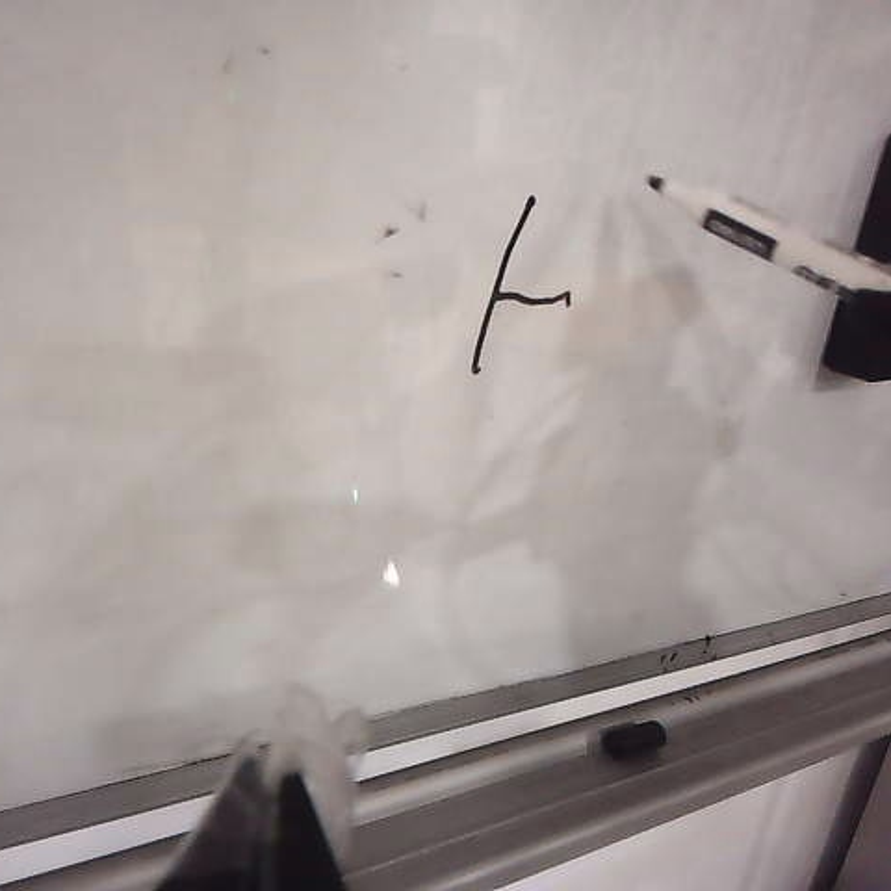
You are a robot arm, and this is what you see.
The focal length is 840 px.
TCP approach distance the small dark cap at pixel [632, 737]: 27.1 cm.
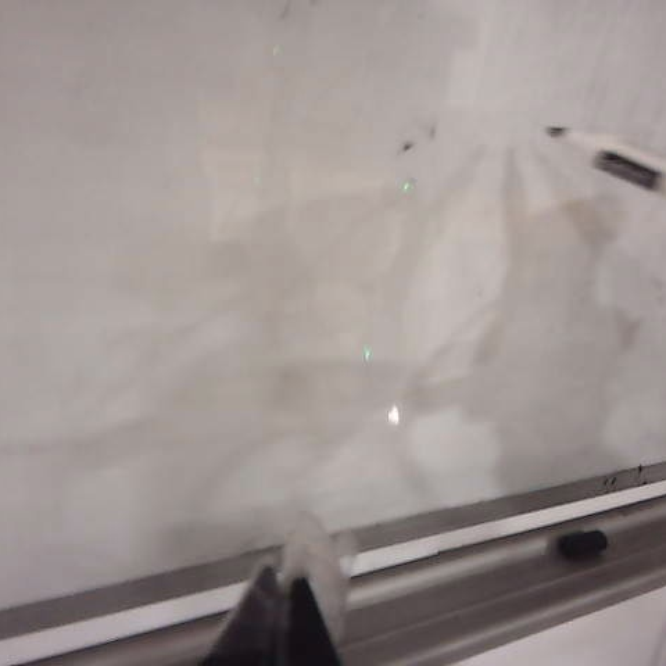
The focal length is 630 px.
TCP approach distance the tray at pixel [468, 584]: 22.1 cm.
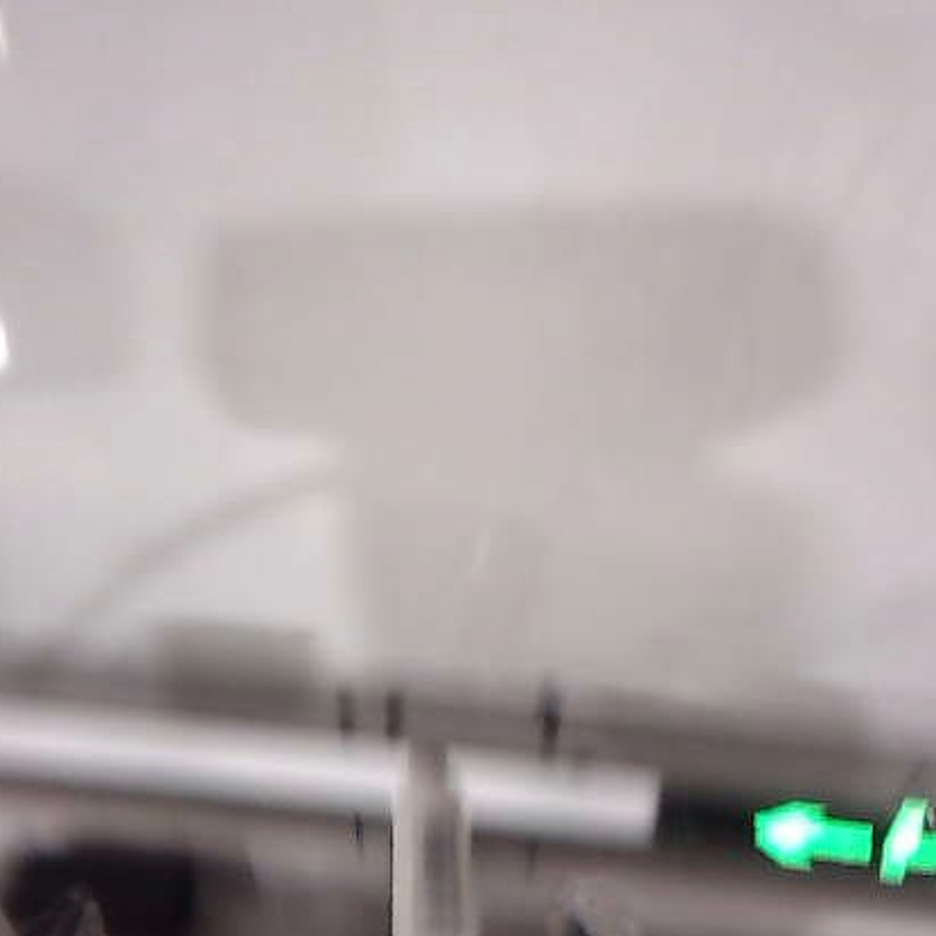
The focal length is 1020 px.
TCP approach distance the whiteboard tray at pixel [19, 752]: 9.6 cm.
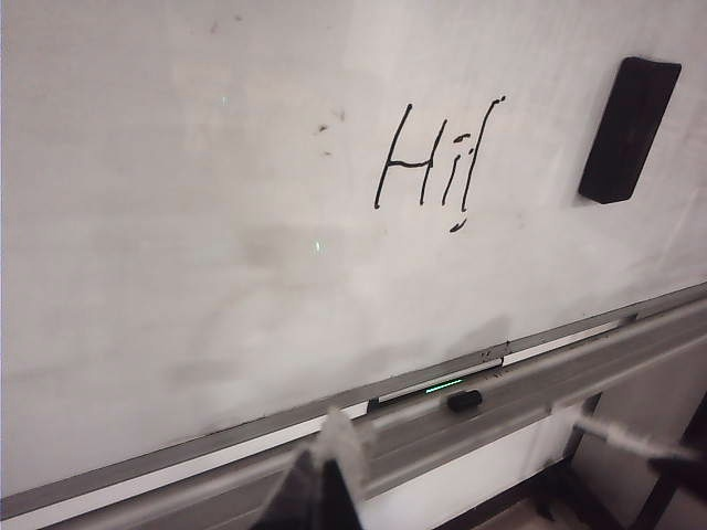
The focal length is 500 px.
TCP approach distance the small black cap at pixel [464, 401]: 31.0 cm.
